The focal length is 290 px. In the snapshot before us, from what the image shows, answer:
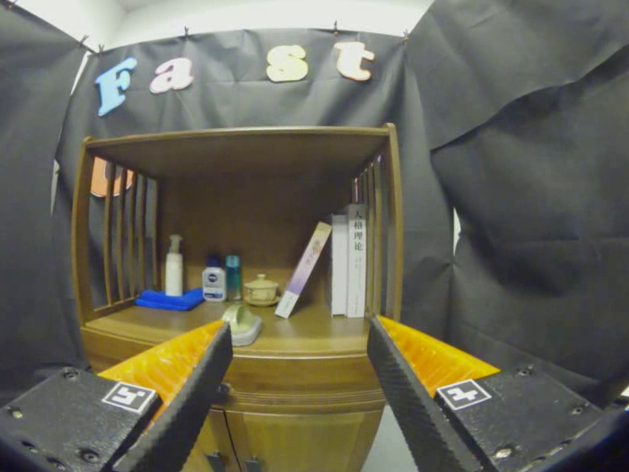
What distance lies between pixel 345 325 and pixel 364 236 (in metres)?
0.208

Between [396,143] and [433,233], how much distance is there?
73.9cm

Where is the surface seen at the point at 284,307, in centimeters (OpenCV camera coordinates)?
(-6.0, 17.3, 58.8)

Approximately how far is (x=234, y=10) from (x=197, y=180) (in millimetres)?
1475

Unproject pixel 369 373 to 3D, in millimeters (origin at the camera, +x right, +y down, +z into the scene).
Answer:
(87, 250, 399)

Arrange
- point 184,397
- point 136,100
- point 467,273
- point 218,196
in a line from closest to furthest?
point 184,397 → point 218,196 → point 467,273 → point 136,100

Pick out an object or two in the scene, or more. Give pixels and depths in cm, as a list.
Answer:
- lidded pot (261,292): 67.5 cm
- countertop (310,329): 52.1 cm
- white pump bottle (174,266): 68.6 cm
- blue cloth (169,300): 59.7 cm
- wooden cabinet (257,240): 75.1 cm
- leaning book (303,270): 59.0 cm

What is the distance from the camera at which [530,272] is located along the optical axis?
62.4 cm

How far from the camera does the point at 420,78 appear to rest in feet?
3.351

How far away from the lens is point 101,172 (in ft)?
3.160

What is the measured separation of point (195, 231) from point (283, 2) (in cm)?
174.4

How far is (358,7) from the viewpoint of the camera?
47.65 inches

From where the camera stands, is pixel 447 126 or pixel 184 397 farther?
pixel 447 126

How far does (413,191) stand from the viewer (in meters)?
1.061

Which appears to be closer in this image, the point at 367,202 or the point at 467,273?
the point at 367,202

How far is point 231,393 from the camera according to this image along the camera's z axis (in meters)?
0.386

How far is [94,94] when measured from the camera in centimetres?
96.8

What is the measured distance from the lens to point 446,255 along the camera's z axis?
1039 mm
